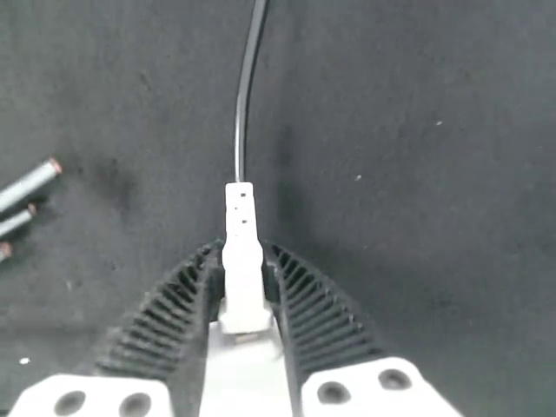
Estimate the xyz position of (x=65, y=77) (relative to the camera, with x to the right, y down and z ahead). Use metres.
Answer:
(-0.069, -0.042, 0.132)

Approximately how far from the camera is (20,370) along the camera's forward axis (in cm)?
14.2

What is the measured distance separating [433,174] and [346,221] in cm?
3.7

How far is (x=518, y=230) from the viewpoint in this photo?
0.156m

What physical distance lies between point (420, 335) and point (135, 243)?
0.116m

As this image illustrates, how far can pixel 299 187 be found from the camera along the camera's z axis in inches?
5.69

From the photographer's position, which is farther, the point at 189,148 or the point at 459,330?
the point at 459,330

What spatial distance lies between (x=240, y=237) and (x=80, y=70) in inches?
3.05

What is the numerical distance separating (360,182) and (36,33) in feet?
0.397

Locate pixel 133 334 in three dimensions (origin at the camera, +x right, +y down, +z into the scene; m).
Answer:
(-0.031, 0.030, 0.089)

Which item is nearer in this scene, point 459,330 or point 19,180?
point 19,180

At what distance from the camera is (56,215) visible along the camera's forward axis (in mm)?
137

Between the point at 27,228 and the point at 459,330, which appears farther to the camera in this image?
the point at 459,330

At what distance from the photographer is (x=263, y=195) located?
0.476 feet

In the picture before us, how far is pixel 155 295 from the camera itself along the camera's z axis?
100 mm

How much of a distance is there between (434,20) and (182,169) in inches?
4.06

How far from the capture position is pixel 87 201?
5.39 inches

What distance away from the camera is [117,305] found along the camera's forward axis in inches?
5.63

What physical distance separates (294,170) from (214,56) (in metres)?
0.048

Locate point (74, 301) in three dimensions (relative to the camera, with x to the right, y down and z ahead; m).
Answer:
(-0.071, 0.035, 0.142)

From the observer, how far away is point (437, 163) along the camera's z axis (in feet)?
0.484
